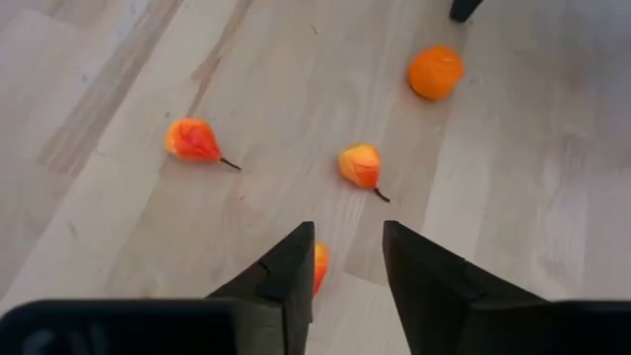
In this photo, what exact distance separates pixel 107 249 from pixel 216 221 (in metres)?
0.067

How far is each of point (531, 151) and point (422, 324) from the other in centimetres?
26.3

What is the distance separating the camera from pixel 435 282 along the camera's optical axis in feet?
0.220

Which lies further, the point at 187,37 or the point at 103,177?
the point at 187,37

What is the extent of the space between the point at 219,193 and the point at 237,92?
0.258 feet

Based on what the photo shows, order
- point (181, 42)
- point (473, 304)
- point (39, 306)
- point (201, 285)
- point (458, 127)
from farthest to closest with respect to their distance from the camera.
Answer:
1. point (458, 127)
2. point (181, 42)
3. point (201, 285)
4. point (473, 304)
5. point (39, 306)

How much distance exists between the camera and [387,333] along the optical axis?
0.215 meters

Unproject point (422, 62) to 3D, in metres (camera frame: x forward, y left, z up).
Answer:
(0.250, -0.083, 0.092)

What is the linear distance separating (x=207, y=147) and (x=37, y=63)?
137 millimetres

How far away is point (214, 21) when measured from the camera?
0.251m

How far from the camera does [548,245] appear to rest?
25.4cm

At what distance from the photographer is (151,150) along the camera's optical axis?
21.8 cm

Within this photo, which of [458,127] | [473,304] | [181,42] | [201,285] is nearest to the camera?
[473,304]

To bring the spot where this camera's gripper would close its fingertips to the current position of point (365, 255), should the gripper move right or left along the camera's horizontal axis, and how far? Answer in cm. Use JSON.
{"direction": "right", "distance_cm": 2.4}

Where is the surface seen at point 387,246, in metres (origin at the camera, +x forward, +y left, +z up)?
(0.100, -0.022, -0.021)

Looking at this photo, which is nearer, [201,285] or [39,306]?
[39,306]

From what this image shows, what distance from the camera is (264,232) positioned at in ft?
0.714

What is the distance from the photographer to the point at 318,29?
26.7 centimetres

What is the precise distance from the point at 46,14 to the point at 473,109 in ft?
1.115

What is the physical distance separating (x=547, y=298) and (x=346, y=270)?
0.161m

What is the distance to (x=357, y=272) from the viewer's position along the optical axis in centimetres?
22.2

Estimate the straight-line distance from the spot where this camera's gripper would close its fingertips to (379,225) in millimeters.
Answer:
130

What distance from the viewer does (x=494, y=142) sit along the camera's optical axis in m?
0.270

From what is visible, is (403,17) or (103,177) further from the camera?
(403,17)

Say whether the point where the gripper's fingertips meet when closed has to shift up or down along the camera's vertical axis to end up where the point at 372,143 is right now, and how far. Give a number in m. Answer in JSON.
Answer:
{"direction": "up", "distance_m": 0.046}

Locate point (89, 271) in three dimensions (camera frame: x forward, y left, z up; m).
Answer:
(0.193, 0.139, -0.056)

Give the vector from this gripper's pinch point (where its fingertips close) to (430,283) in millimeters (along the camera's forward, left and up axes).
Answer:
(-39, -15, -4)
